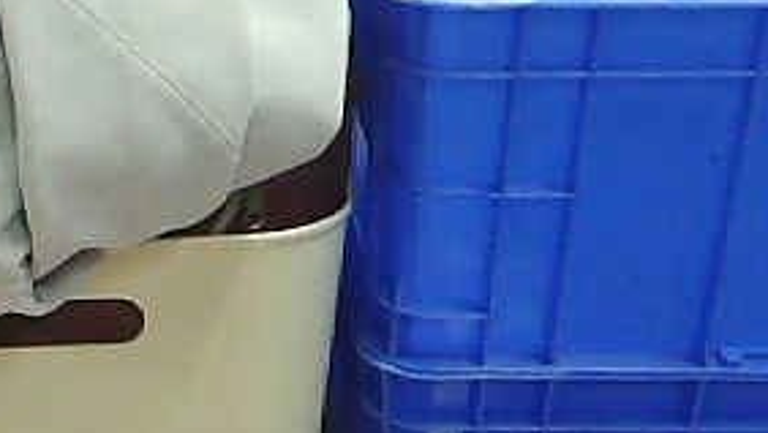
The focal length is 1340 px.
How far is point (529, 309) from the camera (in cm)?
56.7
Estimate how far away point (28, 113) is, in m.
0.415
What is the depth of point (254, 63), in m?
0.455
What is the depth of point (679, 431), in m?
0.598
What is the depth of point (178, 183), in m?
0.454
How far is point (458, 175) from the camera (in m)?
0.541
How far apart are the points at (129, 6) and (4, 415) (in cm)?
20.1
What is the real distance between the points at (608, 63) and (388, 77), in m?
0.087
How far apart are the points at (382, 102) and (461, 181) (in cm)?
5.0
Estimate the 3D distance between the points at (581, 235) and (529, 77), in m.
0.072
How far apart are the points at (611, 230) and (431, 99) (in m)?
0.095
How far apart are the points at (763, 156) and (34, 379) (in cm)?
31.2
